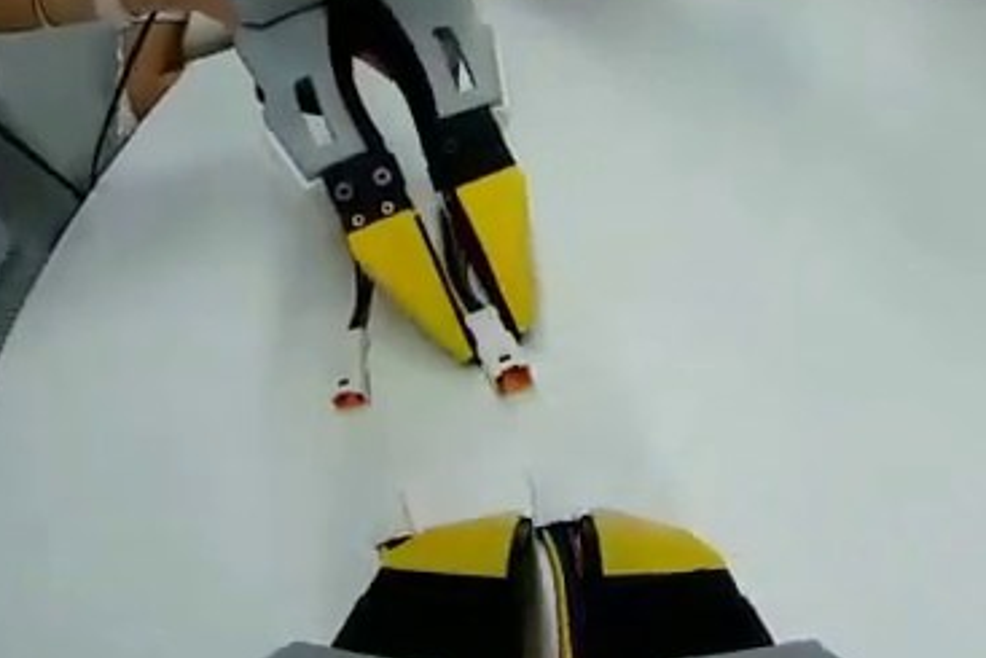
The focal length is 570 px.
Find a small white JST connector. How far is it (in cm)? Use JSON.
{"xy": [506, 366], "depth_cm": 16.0}
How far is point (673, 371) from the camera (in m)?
0.158
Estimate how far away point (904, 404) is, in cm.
13.7
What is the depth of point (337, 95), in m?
0.167
